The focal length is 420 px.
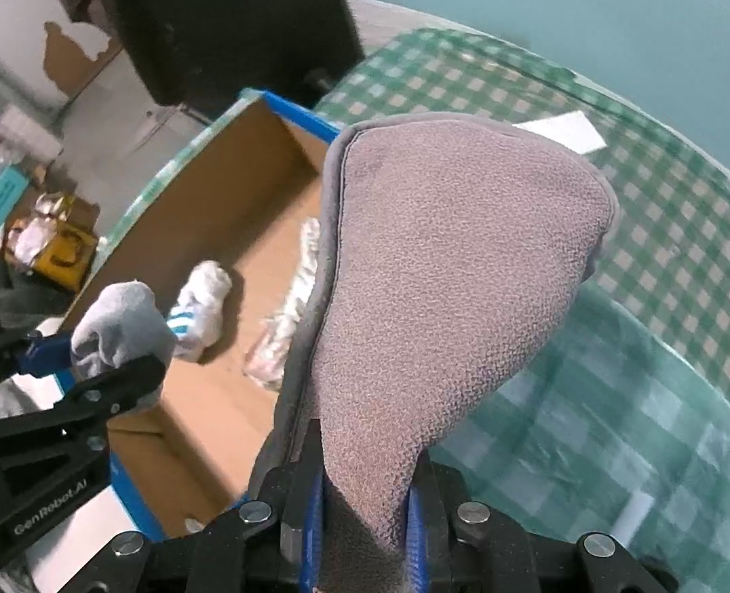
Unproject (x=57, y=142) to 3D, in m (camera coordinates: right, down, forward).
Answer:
(-1.720, -0.906, 1.776)

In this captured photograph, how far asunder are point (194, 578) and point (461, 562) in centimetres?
4.8

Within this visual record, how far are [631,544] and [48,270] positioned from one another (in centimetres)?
172.6

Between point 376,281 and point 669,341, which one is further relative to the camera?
point 669,341

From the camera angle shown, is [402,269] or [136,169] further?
[136,169]

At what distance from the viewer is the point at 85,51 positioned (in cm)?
191.0

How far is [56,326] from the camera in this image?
2.806 feet

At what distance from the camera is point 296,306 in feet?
1.08

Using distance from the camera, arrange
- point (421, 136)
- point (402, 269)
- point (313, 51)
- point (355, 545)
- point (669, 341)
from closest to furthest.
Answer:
point (355, 545) → point (402, 269) → point (421, 136) → point (669, 341) → point (313, 51)

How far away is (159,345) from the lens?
6.86 inches

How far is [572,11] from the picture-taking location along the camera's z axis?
1.966 ft

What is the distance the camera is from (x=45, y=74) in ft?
5.82

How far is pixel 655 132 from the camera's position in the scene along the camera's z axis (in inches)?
26.01

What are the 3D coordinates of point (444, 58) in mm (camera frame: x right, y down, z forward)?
(186, -569, 867)

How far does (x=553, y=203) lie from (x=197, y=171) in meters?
0.30

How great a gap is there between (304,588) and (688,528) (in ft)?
1.17

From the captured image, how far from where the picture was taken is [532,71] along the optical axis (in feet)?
2.50
